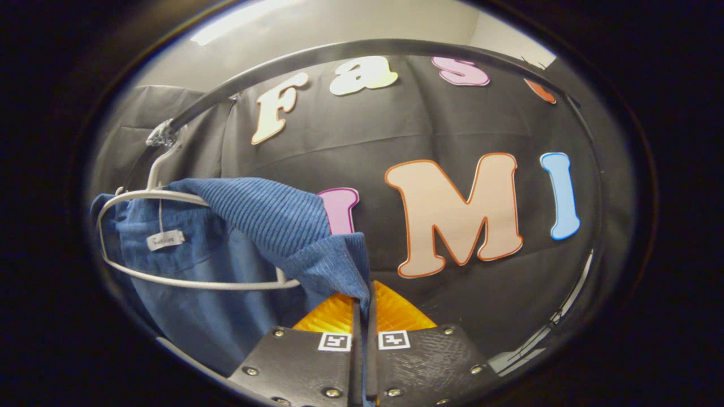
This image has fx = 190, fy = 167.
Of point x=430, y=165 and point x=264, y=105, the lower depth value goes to point x=430, y=165.
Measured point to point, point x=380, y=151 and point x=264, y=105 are 574 mm apart.
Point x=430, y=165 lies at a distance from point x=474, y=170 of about 114 mm.
